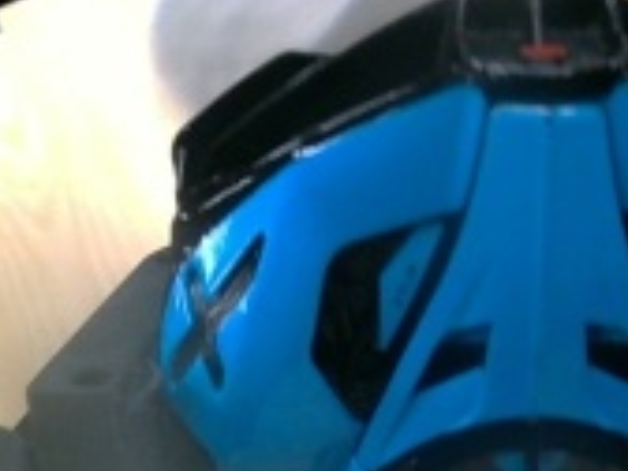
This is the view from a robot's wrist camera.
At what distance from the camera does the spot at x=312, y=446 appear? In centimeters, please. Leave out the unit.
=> 6.8
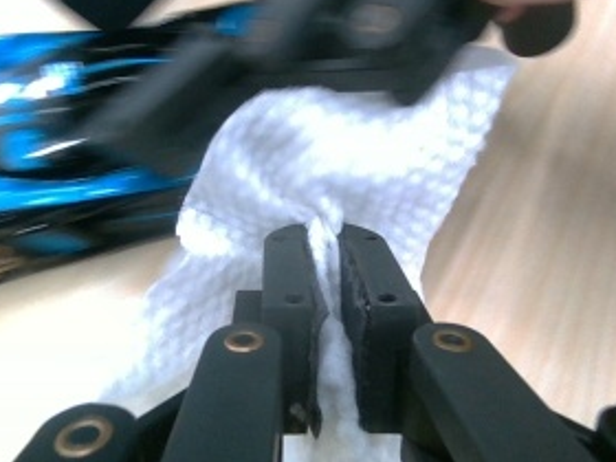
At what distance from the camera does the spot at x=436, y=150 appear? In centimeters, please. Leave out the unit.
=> 10.9
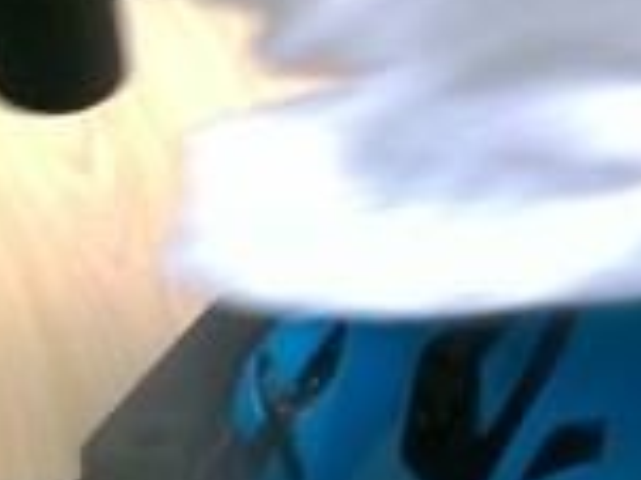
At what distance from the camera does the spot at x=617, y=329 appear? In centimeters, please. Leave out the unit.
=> 5.9
